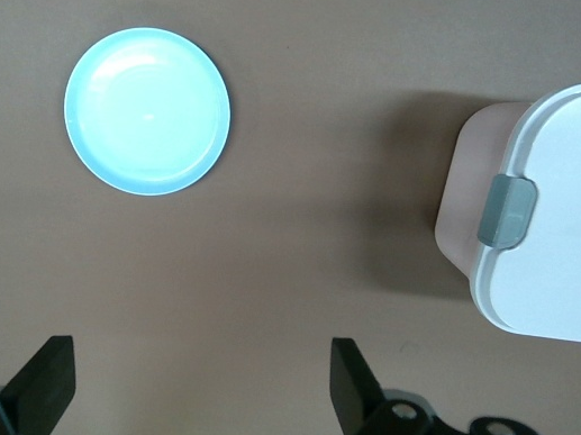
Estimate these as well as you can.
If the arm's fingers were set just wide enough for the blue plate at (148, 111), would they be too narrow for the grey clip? no
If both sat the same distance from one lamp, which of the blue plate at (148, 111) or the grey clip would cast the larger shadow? the blue plate
